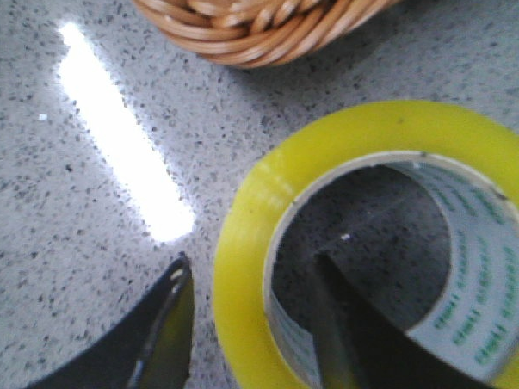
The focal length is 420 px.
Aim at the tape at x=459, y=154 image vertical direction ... Up.
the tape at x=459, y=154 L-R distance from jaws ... Right by 61 millimeters.
